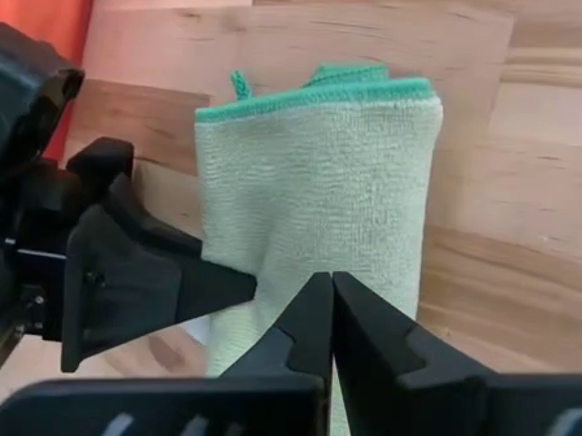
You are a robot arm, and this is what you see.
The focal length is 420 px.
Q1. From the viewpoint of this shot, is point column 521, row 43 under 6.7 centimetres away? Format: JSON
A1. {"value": false}

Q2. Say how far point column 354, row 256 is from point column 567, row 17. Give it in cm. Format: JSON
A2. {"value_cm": 10.3}

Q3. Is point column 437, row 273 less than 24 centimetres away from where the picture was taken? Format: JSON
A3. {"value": true}

